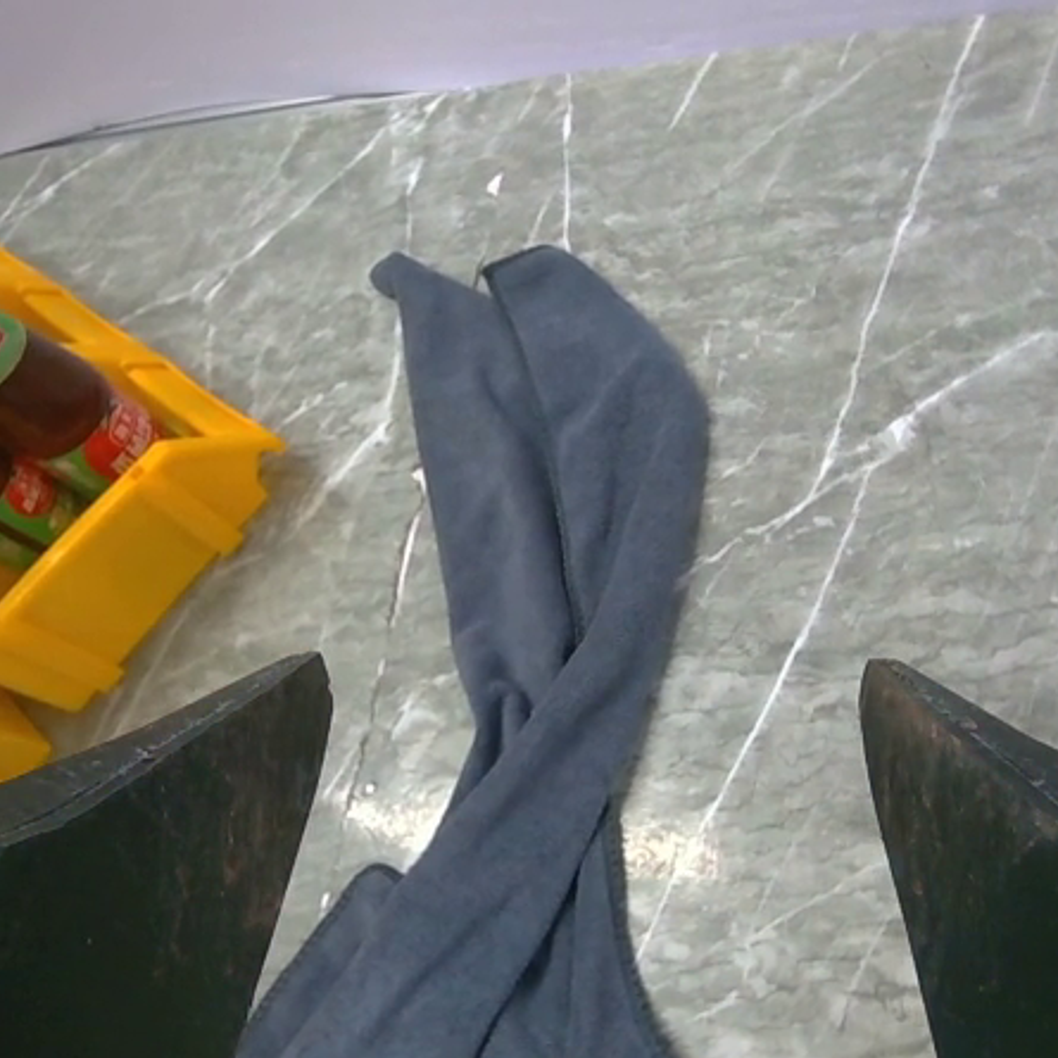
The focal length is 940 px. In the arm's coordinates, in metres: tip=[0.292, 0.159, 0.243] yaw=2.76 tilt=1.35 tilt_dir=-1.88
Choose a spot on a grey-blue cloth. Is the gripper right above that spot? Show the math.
Grey-blue cloth: pixel (464, 999)
Where the gripper would land: (787, 882)
Gap right in the picture: about -0.118 m
Gap up in the picture: about -0.041 m
Picture right, in the arm's axes = (cos(yaw), sin(yaw)) = (cos(2.76), sin(2.76)) = (-0.928, 0.372)
Picture up, in the arm's axes = (-sin(yaw), cos(yaw)) = (-0.372, -0.928)
Move = gap right * picture right + gap up * picture up = -0.118 * (-0.928, 0.372) + (-0.041) * (-0.372, -0.928) = (0.125, -0.006) m
Goal = tip + move = (0.292, 0.159) + (0.125, -0.006) = (0.417, 0.153) m
Length of the move = sqrt(0.125^2 + (-0.006)^2) = 0.125 m
Lined up (within 0.02 m)? 0.125 >= 0.02, so no
